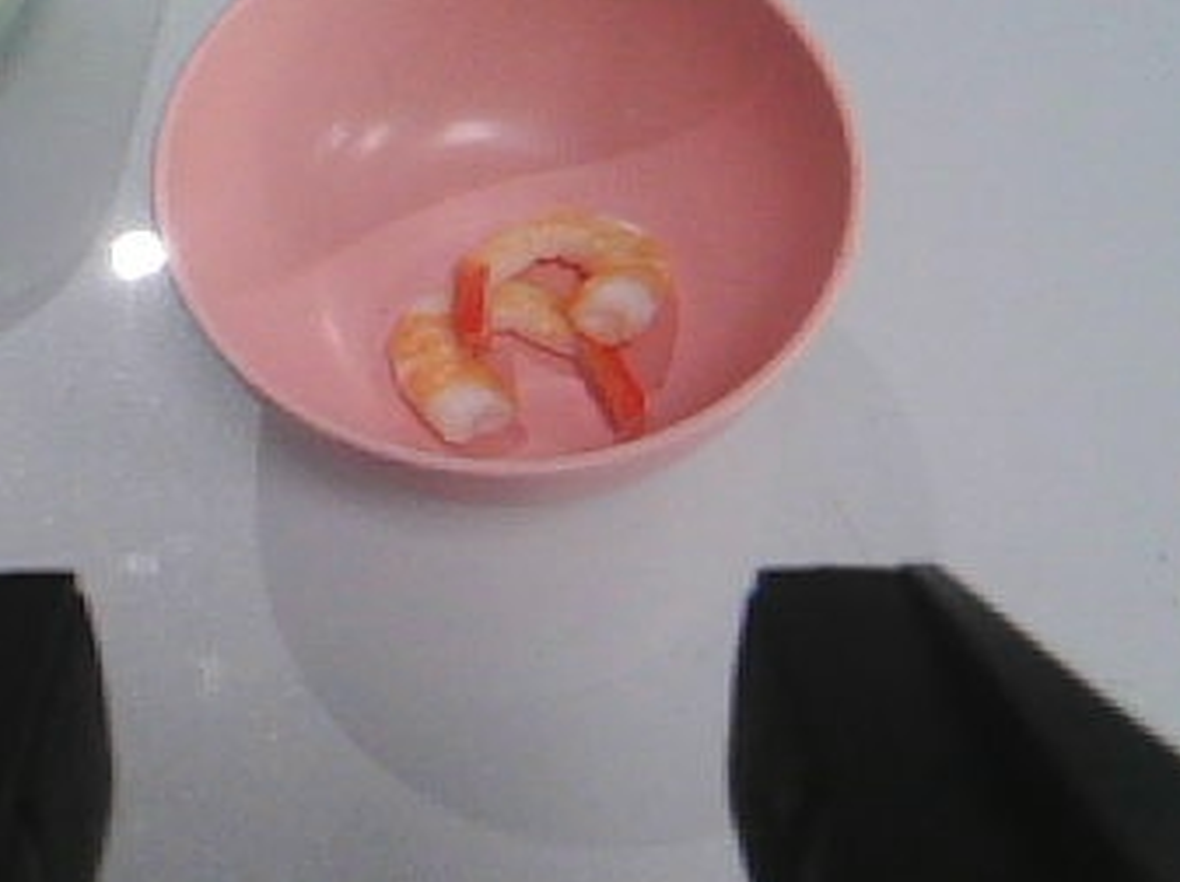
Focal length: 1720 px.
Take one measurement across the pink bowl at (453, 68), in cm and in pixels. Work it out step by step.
True span ≈ 13.0 cm
Edge pixels: (208, 37), (806, 336)
Span in the image = √((806 − 208)² + (336 − 37)²) = 669 px
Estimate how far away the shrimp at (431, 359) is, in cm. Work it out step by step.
True span ≈ 3.1 cm
Edge pixels: (400, 320), (489, 432)
Span in the image = √((489 − 400)² + (432 − 320)²) = 143 px
Distance from the camera = focal length × true span / span in the image = 1720 × 3.1 / 143 = 37.3 cm
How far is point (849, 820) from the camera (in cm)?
8.9
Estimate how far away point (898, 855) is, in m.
0.087
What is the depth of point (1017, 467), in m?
0.351
